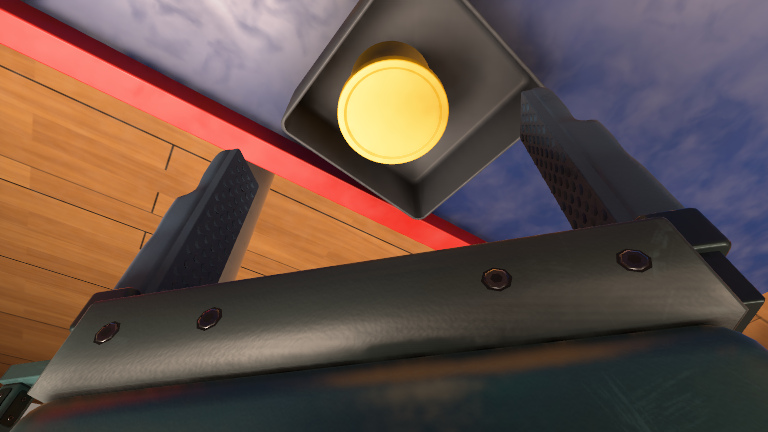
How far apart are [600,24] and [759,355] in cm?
34.7

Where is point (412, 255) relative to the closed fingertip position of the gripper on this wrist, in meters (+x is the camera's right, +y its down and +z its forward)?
(0.007, 0.037, -0.082)

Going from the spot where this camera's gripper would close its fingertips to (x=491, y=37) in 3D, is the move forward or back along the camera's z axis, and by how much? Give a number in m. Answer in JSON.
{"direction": "forward", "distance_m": 0.161}

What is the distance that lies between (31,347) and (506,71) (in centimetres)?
286.5

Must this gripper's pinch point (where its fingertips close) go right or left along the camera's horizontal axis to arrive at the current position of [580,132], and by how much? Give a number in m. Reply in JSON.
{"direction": "right", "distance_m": 0.059}

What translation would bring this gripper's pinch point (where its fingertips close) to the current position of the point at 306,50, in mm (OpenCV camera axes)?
(-64, -113, 169)

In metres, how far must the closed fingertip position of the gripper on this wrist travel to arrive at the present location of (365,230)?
1.404

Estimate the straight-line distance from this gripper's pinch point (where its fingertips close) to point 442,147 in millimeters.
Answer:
240

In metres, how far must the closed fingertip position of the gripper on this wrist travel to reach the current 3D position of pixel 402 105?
0.138

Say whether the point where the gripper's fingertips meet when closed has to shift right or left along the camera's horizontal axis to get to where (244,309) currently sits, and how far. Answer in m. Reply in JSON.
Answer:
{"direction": "left", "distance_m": 0.023}

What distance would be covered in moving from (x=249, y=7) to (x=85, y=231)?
168.5 cm

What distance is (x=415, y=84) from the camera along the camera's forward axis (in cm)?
26.7

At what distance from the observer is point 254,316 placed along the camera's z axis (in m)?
0.065

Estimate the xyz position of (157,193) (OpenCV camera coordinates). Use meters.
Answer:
(-0.862, -0.086, 1.412)

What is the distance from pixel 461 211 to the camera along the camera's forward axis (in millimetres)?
438

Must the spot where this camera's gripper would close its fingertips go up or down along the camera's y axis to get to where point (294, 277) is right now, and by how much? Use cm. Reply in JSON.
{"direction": "down", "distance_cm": 4.1}

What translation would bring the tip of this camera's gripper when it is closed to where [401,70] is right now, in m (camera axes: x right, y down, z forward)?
(0.015, -0.072, 0.110)

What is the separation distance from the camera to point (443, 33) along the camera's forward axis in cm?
30.9

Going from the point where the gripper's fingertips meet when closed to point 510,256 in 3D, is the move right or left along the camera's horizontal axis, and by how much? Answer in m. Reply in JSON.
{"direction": "right", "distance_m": 0.024}

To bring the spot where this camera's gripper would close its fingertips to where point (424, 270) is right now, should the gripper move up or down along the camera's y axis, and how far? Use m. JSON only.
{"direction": "down", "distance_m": 0.039}
